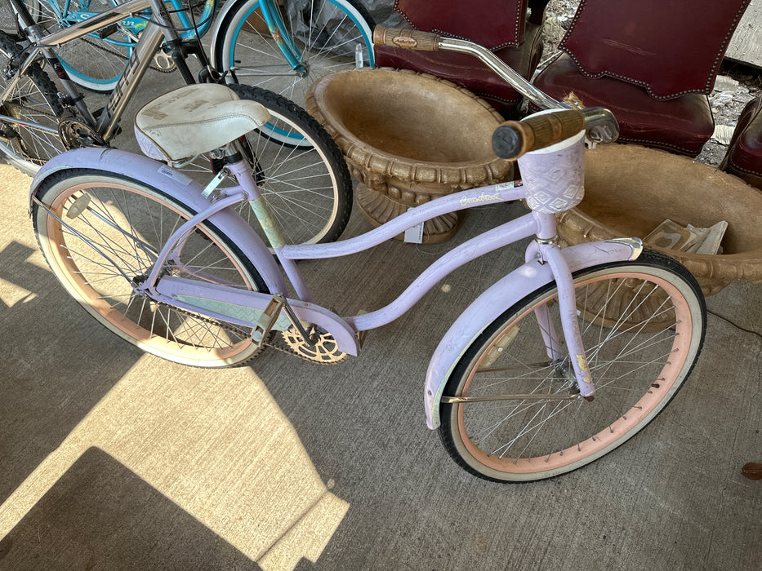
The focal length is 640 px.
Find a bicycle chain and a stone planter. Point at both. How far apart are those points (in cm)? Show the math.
Bicycle chain: at (239, 333), depth ≈ 178.7 cm
Stone planter: at (407, 139), depth ≈ 219.4 cm
Difference across the image ≈ 80.0 cm
Depth difference = 219.4 - 178.7 = 40.7 cm
Straight-line distance = sqrt(difference across the image^2 + depth difference^2) = sqrt(80.0^2 + 40.7^2) = 89.8 cm
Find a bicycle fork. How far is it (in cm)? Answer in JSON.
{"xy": [565, 312], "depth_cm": 131.7}
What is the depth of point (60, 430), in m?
1.807
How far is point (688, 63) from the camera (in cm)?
198.2
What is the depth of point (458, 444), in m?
1.543
